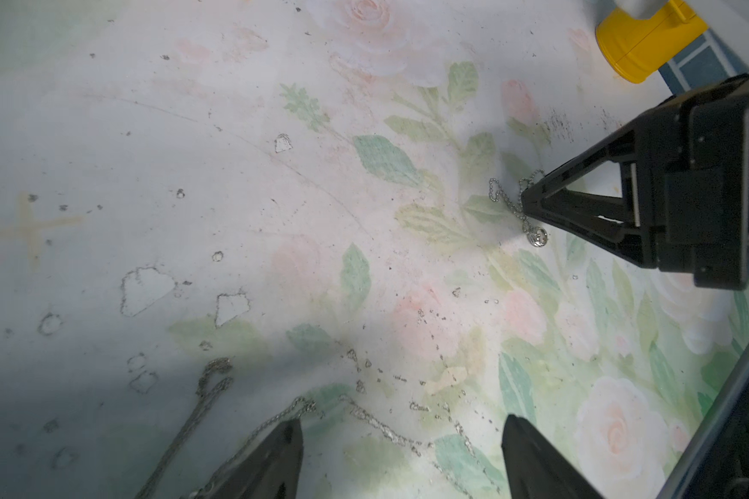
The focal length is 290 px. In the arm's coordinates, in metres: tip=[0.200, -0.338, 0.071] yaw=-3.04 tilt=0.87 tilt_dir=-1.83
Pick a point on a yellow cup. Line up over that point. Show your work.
Yellow cup: pixel (638, 44)
Where the gripper would land: (357, 404)
Error right in the image ≈ 0.298 m
Error up in the image ≈ 0.338 m
Image right, in the arm's axes = (cos(yaw), sin(yaw)) = (cos(-3.04), sin(-3.04)) = (-0.995, -0.101)
Image up, in the arm's axes = (-sin(yaw), cos(yaw)) = (0.101, -0.995)
Move = error right · image right + error up · image up = 0.298 · (-0.995, -0.101) + 0.338 · (0.101, -0.995) = (-0.262, -0.366) m
New position = tip + move = (0.200, -0.338) + (-0.262, -0.366) = (-0.062, -0.704) m
Distance to move = √((-0.262)² + (-0.366)²) = 0.450 m
Lined up before moving (within 0.02 m)? 0.450 ≥ 0.02, so no
